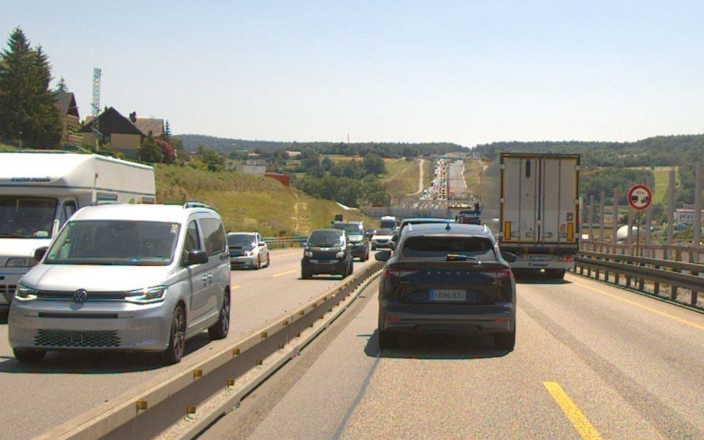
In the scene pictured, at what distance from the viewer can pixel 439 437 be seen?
7.98 metres

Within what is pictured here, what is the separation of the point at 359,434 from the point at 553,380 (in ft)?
11.6

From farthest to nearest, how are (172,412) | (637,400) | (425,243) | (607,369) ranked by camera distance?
1. (425,243)
2. (607,369)
3. (637,400)
4. (172,412)

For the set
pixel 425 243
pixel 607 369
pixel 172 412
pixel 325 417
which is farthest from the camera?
pixel 425 243

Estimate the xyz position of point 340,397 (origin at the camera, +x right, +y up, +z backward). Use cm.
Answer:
(-10, -157, -1001)

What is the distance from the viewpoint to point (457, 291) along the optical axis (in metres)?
13.2

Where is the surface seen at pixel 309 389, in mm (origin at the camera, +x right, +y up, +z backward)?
(-410, -1565, -10506)

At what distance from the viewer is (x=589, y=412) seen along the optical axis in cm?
904

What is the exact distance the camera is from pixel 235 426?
8.51 metres

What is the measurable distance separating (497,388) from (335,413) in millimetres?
2089

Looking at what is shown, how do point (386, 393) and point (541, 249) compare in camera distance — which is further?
point (541, 249)

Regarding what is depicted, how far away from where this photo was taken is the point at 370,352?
1378cm

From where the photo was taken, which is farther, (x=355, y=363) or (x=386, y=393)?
(x=355, y=363)

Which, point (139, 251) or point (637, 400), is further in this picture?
point (139, 251)

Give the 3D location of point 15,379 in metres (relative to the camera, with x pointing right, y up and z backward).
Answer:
(-3.35, -1.52, -11.16)

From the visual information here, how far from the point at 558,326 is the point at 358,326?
10.9 ft

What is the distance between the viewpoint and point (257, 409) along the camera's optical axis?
922 cm

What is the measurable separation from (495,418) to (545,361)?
4.12m

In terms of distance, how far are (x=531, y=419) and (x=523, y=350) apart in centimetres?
516

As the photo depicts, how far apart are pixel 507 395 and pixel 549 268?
27.8 meters

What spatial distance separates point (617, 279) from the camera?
33576 mm

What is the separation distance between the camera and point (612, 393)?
10142mm

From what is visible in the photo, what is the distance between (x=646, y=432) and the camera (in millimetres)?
8095
